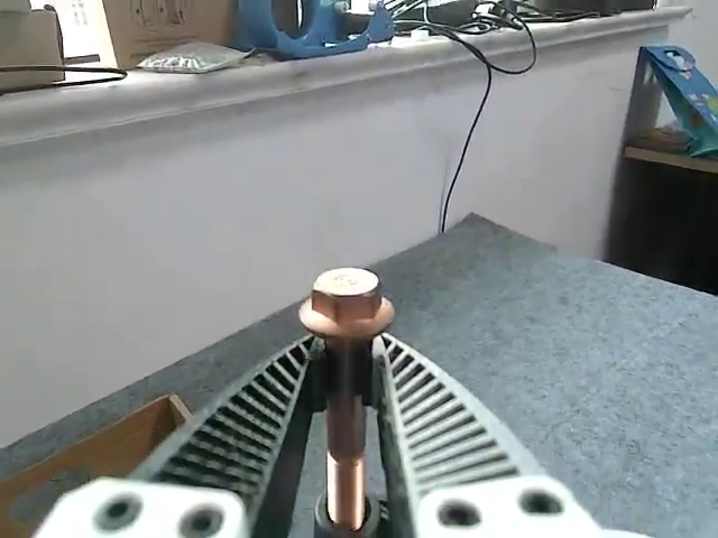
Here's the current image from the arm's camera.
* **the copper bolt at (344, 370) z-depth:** 12 cm
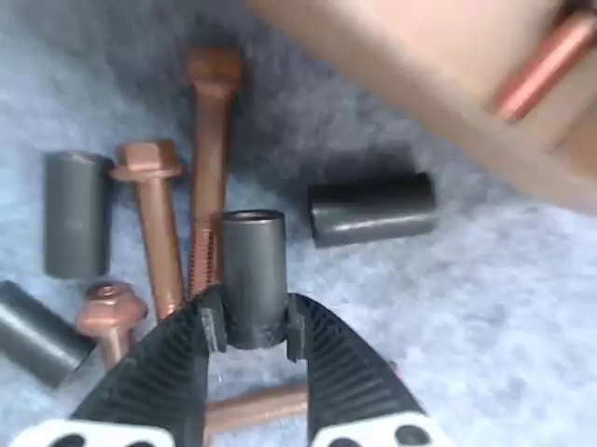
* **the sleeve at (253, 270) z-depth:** 11 cm
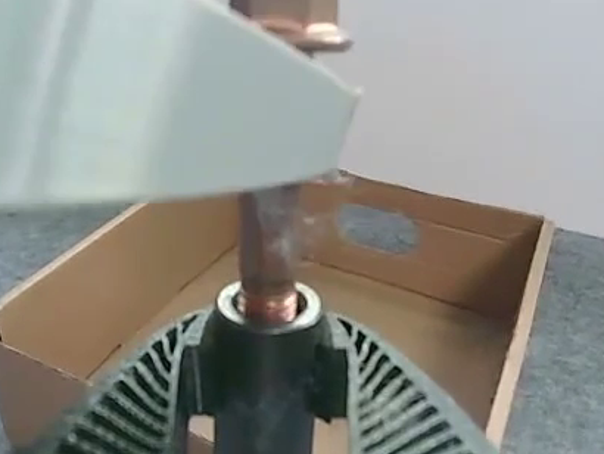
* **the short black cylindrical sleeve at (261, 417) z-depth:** 11 cm
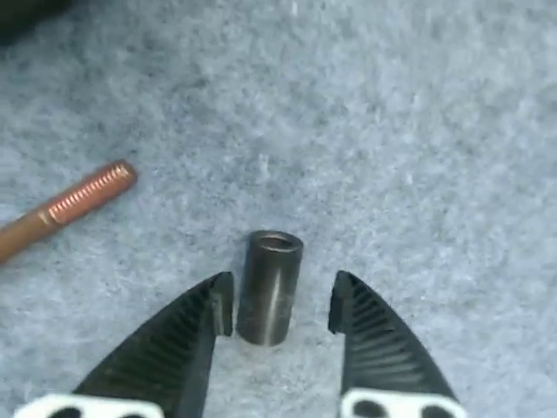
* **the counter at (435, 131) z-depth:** 12 cm
